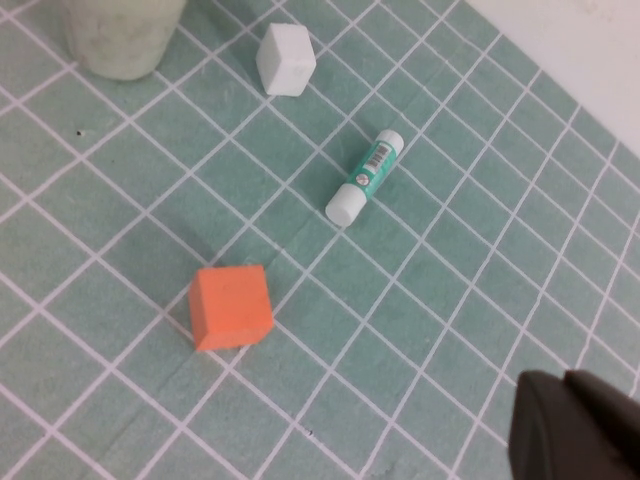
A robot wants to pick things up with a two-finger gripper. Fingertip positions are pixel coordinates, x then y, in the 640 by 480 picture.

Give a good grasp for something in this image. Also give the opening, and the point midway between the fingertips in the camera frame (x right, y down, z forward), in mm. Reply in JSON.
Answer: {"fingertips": [[339, 161], [386, 199]], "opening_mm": 42, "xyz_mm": [35, -48, 420]}

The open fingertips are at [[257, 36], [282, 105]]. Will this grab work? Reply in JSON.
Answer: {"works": true}

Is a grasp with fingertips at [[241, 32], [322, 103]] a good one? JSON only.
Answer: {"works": true}

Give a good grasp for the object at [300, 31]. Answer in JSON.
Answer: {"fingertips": [[240, 92], [317, 50]]}

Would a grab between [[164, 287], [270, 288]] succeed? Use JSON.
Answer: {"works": true}

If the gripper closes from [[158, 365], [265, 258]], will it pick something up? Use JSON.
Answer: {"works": true}

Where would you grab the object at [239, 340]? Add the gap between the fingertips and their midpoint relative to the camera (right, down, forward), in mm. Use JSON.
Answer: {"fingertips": [[161, 319], [280, 317]], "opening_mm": 68, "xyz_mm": [-50, 39, 339]}

